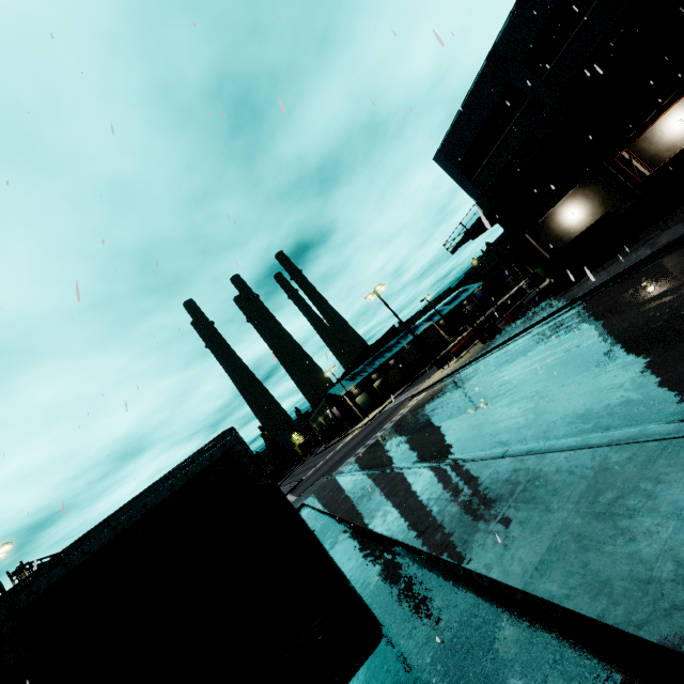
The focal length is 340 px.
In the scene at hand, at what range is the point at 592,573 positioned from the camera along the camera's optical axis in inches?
136

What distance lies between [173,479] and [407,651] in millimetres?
4414

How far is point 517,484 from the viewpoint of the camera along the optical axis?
5.90 meters

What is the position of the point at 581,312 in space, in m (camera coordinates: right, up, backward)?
(9.96, 1.22, -14.20)

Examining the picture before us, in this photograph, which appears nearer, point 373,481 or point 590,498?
point 590,498

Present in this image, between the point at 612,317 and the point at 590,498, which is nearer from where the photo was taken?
the point at 590,498

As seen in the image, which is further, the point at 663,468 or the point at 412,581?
the point at 412,581

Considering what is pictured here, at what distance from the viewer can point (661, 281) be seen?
1041cm

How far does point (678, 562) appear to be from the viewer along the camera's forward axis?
297 cm

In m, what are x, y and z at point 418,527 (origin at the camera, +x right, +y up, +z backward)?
(1.63, -3.95, -7.28)

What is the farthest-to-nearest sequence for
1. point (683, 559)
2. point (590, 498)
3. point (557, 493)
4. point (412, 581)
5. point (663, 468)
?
point (412, 581) > point (557, 493) > point (590, 498) > point (663, 468) > point (683, 559)

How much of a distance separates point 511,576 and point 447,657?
1.48 m

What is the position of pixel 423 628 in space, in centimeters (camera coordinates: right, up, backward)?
(126, -444, -529)

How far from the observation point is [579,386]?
26.9 feet

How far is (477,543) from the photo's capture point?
5297 mm

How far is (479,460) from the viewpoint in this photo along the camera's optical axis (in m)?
7.96

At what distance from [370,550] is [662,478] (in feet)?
24.7

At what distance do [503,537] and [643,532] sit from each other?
191 centimetres

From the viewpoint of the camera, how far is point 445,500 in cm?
746

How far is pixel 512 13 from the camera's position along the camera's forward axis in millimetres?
21094

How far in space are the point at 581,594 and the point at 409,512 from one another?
17.4 feet

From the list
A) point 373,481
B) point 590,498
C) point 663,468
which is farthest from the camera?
point 373,481

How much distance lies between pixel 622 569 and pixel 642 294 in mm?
10545
